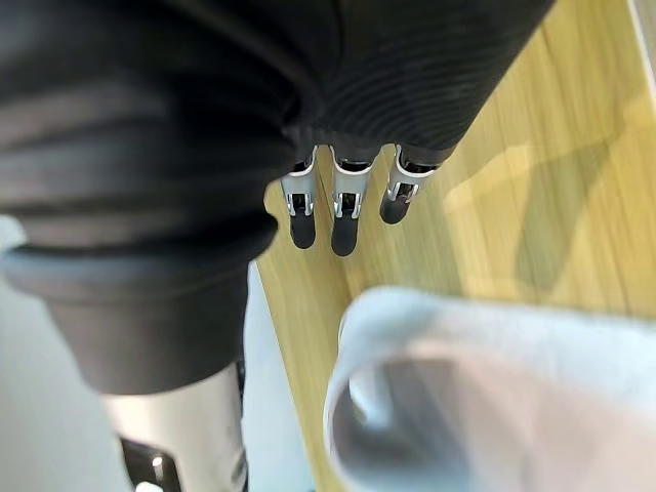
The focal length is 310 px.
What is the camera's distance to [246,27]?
3.8cm

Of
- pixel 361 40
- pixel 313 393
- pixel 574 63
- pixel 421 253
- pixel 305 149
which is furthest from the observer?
pixel 313 393

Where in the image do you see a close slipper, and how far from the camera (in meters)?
(491,401), 0.127 meters

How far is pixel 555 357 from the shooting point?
0.105m

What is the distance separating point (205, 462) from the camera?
62 mm

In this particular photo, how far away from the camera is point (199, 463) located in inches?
2.39

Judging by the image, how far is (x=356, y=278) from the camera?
244 mm

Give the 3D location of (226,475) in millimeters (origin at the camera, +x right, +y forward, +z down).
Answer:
(-20, 66, 46)

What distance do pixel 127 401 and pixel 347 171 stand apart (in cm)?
11.0

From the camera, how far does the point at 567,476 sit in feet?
0.335

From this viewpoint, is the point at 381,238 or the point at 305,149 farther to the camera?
the point at 381,238

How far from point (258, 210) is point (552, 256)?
0.377 ft

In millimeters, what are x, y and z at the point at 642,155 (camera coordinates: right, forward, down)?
(94, 90, -30)

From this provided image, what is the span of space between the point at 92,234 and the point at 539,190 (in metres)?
0.134

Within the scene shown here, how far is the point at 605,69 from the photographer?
0.089 m

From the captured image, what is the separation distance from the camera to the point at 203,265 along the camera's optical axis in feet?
0.155

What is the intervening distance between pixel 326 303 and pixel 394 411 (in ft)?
0.357
